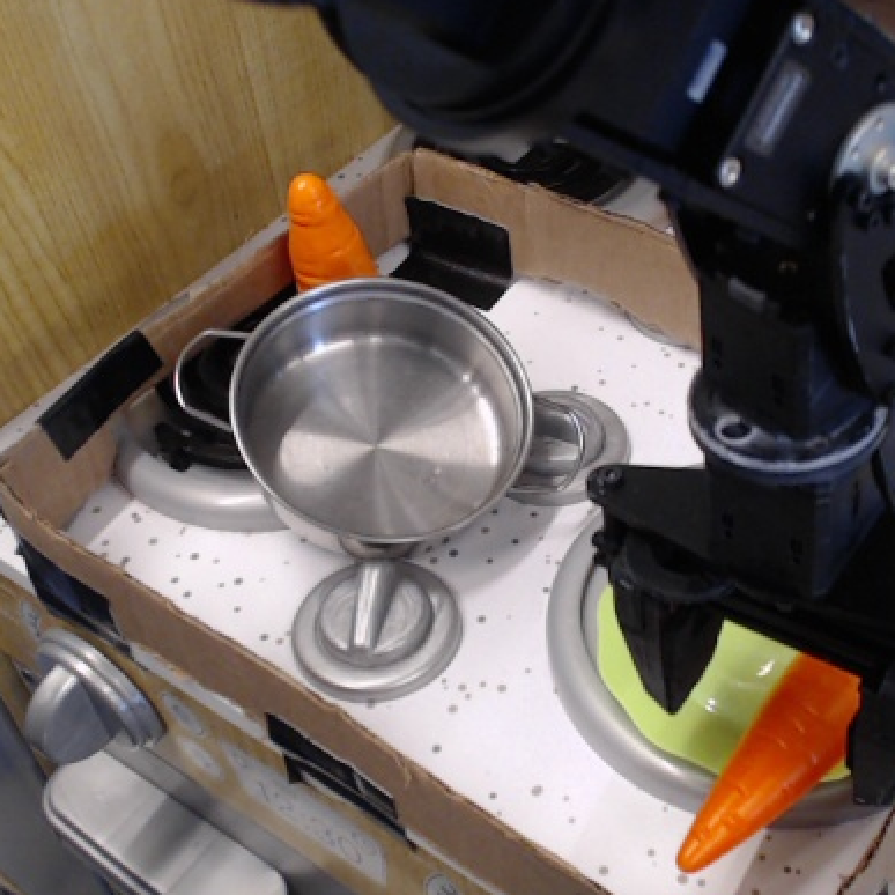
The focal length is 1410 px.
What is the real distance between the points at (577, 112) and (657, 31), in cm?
1.6
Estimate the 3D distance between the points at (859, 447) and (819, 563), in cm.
3.3
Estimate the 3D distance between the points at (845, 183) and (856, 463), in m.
0.07
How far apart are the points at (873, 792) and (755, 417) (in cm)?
10.9
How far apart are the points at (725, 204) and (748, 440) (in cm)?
7.3
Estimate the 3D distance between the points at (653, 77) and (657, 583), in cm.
16.1
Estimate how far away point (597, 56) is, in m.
0.17
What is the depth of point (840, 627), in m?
0.32
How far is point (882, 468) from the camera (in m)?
0.30
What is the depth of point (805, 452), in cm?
26.7
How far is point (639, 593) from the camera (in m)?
0.33
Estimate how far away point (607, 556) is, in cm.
34.5
